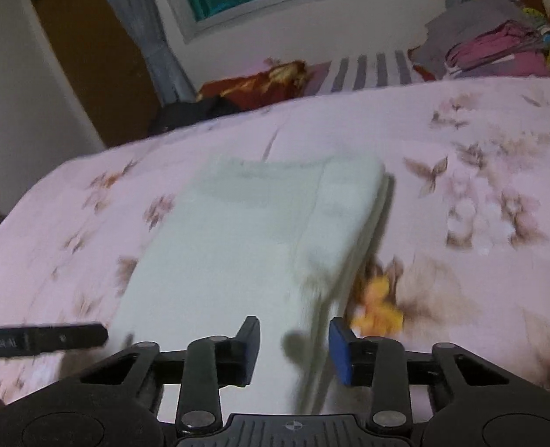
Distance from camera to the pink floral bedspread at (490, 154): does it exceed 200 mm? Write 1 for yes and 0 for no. 1
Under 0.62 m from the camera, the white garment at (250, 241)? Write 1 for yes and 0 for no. 1
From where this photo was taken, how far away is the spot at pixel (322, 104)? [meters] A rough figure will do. 0.47 m
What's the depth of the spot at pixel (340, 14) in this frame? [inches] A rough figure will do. 59 in
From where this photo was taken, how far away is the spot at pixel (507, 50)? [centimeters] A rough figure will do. 82 cm
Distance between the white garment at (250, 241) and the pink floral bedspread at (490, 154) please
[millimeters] 253 mm
